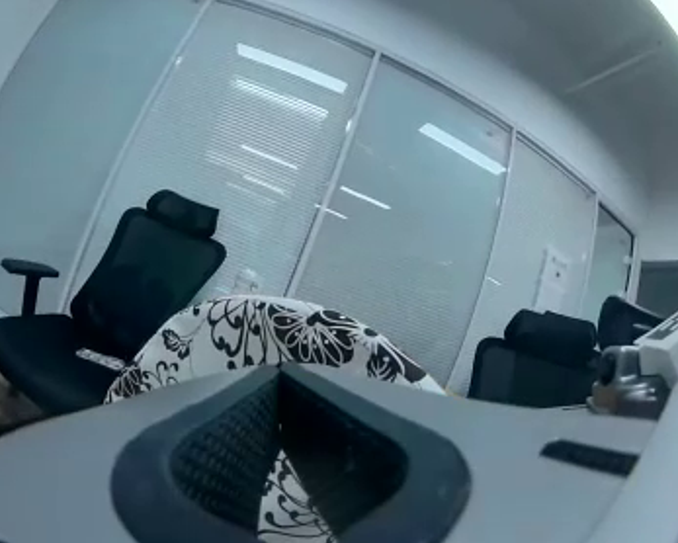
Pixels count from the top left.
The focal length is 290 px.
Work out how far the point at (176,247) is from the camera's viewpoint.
109.0 centimetres
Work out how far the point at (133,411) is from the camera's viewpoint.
6.8 centimetres
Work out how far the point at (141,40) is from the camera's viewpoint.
104.6 centimetres
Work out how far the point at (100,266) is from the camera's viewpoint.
95.3 centimetres
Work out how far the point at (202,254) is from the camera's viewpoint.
111.5 centimetres
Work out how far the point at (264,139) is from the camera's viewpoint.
130.5 centimetres
